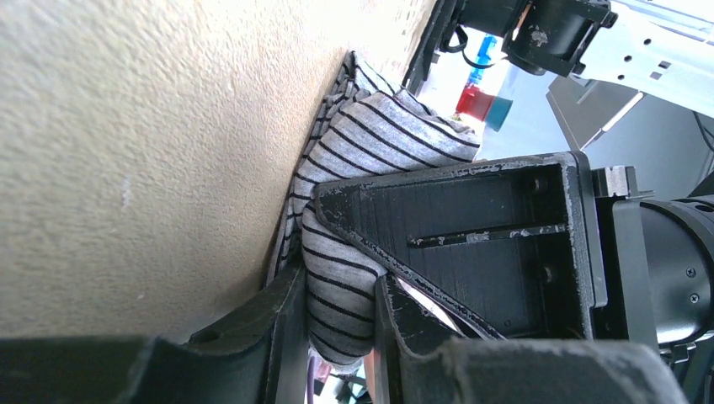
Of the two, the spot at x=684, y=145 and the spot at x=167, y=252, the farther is the spot at x=684, y=145.
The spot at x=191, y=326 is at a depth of 0.090 m.
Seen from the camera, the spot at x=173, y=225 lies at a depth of 0.066 m.
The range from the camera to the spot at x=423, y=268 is 0.119 m.
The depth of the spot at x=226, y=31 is 0.059 m.
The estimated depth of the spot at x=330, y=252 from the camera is 0.117 m.
